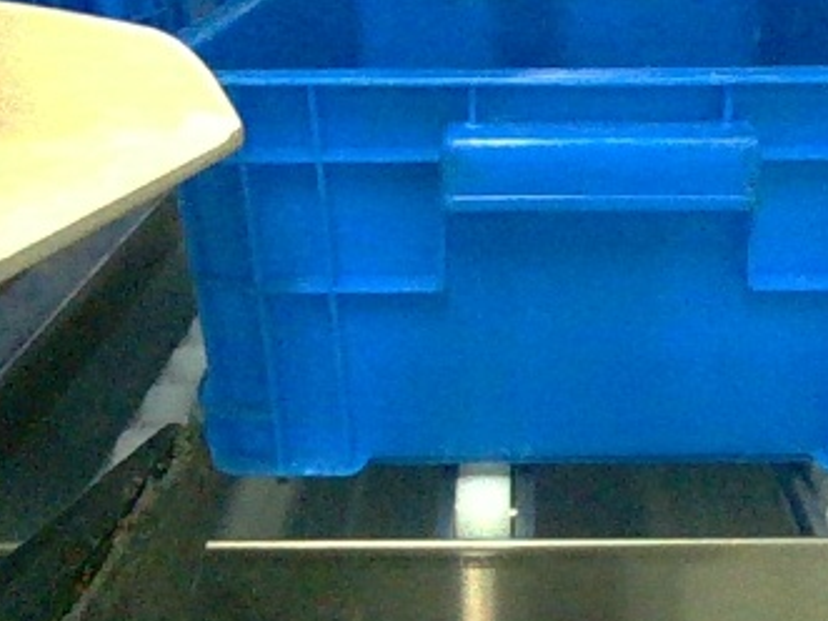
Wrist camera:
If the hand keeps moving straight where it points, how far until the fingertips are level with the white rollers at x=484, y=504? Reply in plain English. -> It's 21.7 centimeters.
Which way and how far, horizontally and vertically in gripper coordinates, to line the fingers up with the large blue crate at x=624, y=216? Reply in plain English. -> The alignment correction needed for the large blue crate at x=624, y=216 in the gripper's own frame is 2.4 centimeters to the right and 9.0 centimeters down.
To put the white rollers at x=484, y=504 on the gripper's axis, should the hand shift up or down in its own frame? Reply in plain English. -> To aim directly at the white rollers at x=484, y=504, the end effector must shift, in its own frame, down.
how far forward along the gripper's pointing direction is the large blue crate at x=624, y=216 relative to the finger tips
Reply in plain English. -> About 23.1 centimeters along the axis.
